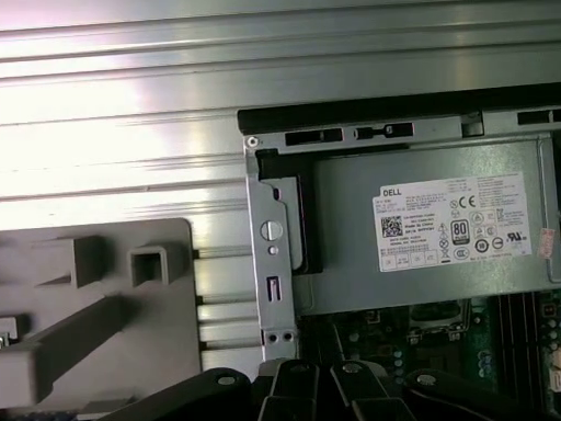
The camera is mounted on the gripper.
Where along the depth axis is the point at (142, 344), counting from the camera in cm?
37.4 cm

How far apart, point to point, are the point at (553, 179) and the point at (142, 344) in cm?
32.8 cm

Estimate the depth separation of the point at (77, 213) relative to the point at (553, 179). I need it in cm.
16.6 cm

The point at (445, 120) is how far from the camera in cm?
20.2 cm

how far the point at (445, 120) from the point at (357, 64)
I need it in cm.
18.3 cm

What is the distance between the camera and the point at (357, 64) in cm?
36.5 cm

